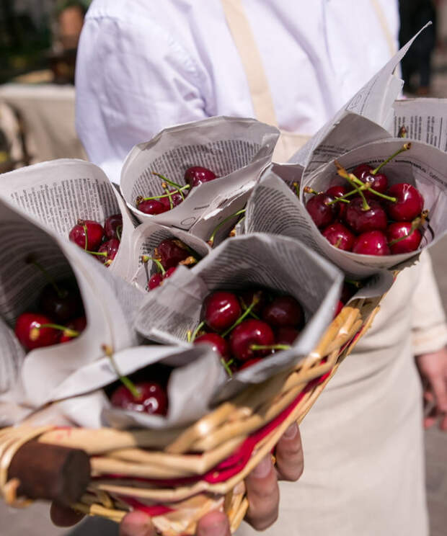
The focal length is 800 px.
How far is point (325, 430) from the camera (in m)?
0.723
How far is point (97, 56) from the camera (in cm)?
60.0
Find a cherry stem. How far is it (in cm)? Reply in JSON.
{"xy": [120, 375], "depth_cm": 43.0}
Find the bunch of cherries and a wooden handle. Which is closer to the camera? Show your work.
Bunch of cherries: at (369, 212), depth: about 50.3 cm
Wooden handle: at (50, 472), depth: about 40.2 cm
Compare the depths: 40.2 < 50.3
Answer: wooden handle
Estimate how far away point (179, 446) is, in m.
0.413
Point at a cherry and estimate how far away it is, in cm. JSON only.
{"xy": [143, 400], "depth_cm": 43.7}
